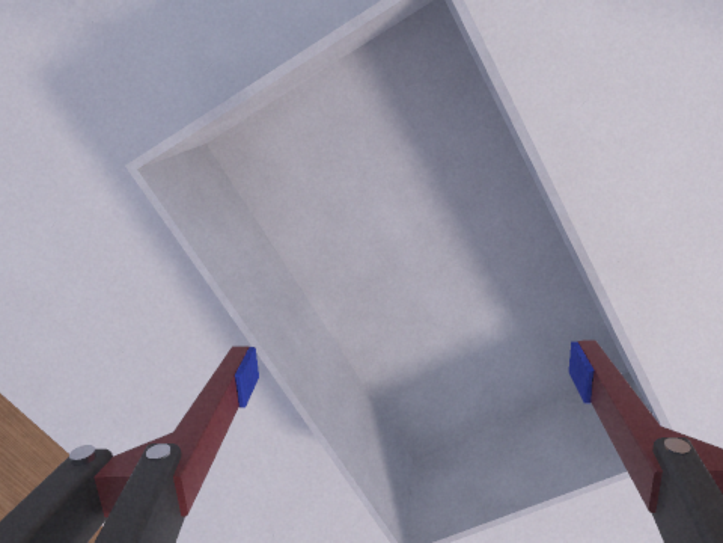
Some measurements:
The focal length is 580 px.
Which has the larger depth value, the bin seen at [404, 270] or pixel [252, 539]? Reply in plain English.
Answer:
Pixel [252, 539] sits farther back.
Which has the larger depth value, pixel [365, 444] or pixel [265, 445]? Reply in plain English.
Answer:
Pixel [265, 445] sits farther back.
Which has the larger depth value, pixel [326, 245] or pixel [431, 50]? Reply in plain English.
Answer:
Pixel [326, 245] sits farther back.
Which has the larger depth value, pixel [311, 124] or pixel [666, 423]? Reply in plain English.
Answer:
Pixel [311, 124] sits farther back.
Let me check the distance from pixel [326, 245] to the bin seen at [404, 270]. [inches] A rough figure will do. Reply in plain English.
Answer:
Best guess: 2 inches.
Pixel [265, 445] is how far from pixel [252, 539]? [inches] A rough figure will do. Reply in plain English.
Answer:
Approximately 4 inches.
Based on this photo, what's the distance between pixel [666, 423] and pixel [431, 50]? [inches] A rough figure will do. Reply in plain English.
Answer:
Roughly 9 inches in a straight line.
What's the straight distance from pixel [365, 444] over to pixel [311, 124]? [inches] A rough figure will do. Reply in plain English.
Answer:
Looks like 8 inches.
